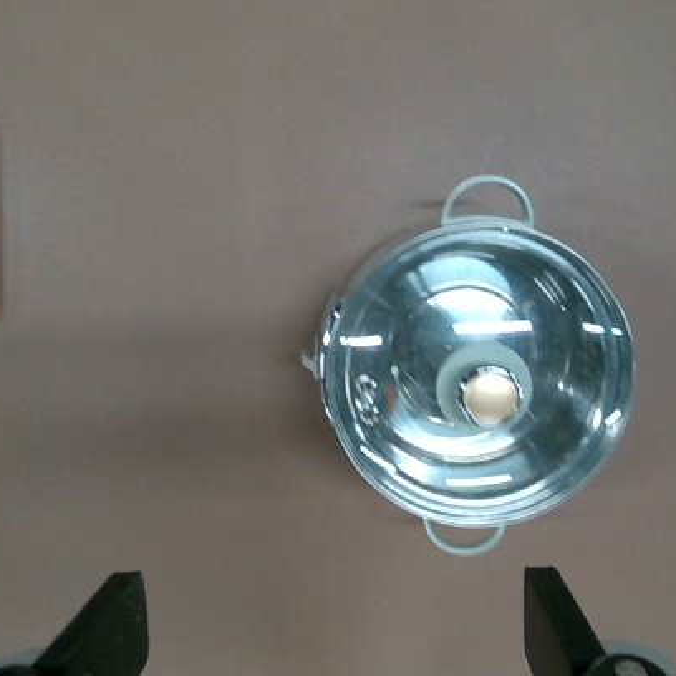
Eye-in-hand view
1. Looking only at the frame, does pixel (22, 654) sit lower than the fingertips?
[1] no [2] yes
2
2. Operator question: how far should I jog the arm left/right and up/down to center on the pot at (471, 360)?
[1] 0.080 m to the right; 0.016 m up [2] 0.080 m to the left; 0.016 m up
1
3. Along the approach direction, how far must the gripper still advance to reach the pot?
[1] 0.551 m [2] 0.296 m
2
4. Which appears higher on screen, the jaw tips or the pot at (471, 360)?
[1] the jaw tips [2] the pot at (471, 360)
2
